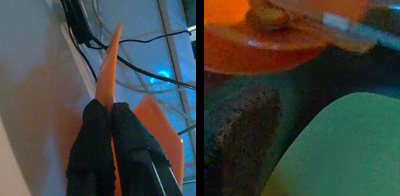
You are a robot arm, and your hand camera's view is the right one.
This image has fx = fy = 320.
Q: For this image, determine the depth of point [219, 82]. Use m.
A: Somewhere near 0.321 m.
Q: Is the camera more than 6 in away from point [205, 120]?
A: No
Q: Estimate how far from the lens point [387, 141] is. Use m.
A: Around 0.325 m.
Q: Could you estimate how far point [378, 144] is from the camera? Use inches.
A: Roughly 12.9 in.
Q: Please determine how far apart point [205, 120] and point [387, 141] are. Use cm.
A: approx 27.6 cm
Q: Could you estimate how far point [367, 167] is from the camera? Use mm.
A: Approximately 318 mm.
